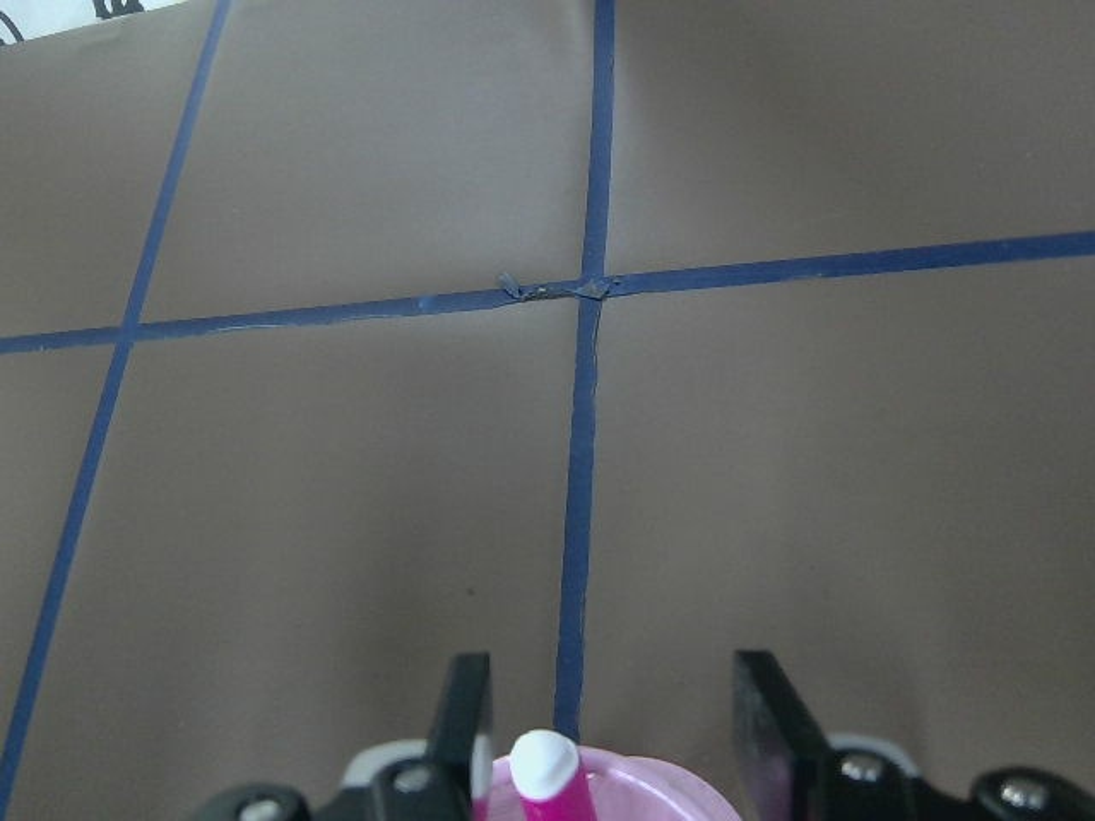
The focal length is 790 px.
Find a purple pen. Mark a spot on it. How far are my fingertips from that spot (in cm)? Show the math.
Where the fingertips would meet: pixel (611, 702), depth ≈ 16.0 cm
Purple pen: pixel (544, 761), depth ≈ 17.8 cm
Forward = object depth − fingertip depth = 17.8 − 16.0 = 1.8 cm
Right of the fingertips ≈ -1.4 cm
Down from the fingertips ≈ 2.0 cm
Total distance = √(forward² + right² + down²) = √(1.8² + (-1.4)² + 2.0²) = 3.0 cm
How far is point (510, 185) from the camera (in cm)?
37.5
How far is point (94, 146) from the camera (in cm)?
47.9
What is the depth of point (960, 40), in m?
0.34
